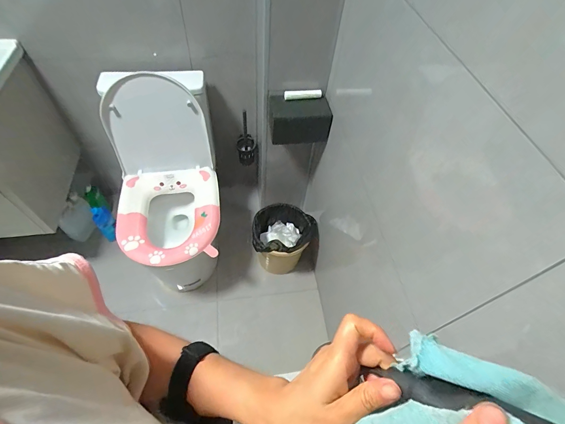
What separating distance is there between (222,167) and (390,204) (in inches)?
33.87

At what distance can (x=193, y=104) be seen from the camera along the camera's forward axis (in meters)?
1.077

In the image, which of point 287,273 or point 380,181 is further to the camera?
point 287,273

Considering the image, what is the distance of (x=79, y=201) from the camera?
4.615 ft

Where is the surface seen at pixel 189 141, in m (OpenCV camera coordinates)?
(-0.405, -0.311, 1.322)

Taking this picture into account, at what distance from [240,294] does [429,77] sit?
47.25 inches

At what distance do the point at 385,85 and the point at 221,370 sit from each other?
1.090 m

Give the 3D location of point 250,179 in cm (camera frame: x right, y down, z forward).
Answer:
(-16.6, -16.9, 156.4)

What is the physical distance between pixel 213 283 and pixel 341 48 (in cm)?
115.9

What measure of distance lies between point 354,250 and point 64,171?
131.6cm

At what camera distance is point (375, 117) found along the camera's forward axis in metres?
1.183

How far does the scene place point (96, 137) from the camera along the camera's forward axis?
4.008 ft

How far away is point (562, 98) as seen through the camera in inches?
37.01

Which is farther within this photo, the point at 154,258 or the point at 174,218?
the point at 174,218

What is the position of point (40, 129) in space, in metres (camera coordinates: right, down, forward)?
(-0.931, -0.316, 1.159)

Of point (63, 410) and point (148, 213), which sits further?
point (148, 213)

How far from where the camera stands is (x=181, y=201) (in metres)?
1.287

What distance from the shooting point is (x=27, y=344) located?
0.182m

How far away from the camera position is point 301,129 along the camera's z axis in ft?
3.823

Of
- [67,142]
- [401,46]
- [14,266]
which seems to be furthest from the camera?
[67,142]

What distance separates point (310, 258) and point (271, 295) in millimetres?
251

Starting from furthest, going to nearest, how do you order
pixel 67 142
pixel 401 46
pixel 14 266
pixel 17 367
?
pixel 67 142, pixel 401 46, pixel 14 266, pixel 17 367

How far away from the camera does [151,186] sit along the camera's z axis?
1.206 metres
